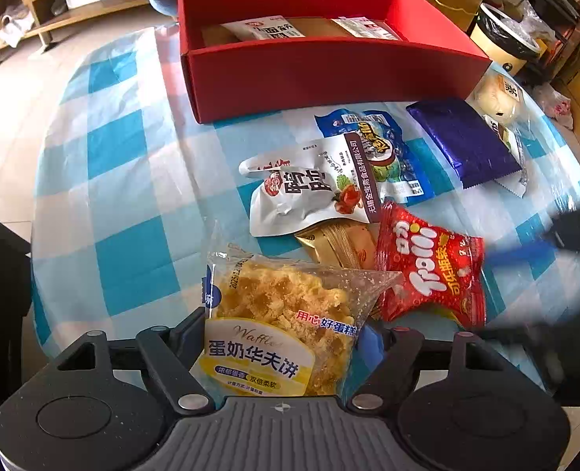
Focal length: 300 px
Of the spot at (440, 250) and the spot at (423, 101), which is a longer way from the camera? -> spot at (423, 101)
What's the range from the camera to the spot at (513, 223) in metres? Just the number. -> 0.219
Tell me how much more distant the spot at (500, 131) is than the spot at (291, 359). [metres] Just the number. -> 0.116
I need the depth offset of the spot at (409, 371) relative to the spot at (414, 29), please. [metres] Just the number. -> -0.213
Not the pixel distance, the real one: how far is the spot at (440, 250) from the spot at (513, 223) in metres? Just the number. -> 0.122
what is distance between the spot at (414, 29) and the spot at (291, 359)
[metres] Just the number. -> 0.391
